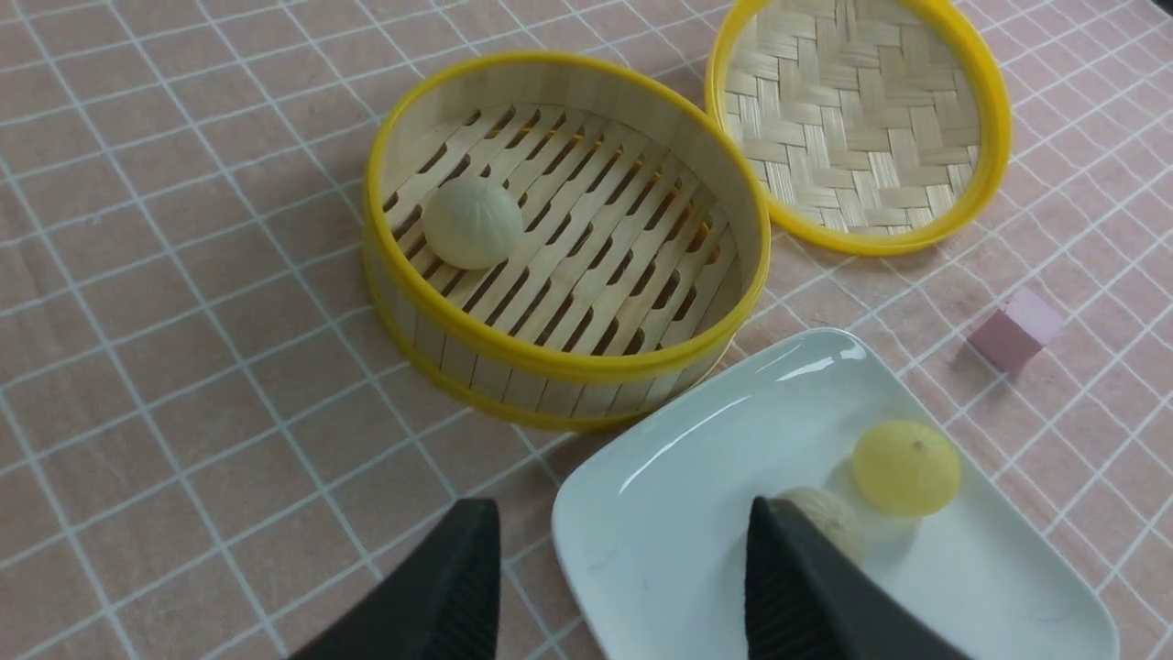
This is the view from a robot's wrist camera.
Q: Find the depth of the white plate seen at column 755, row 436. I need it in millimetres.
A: 444 millimetres
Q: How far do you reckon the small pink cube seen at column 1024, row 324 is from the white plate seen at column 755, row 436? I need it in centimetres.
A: 19.8 centimetres
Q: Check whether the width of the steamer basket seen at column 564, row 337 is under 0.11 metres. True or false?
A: false
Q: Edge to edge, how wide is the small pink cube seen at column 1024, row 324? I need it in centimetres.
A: 4.7 centimetres
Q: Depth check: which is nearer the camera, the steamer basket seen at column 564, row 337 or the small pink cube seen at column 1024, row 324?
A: the steamer basket
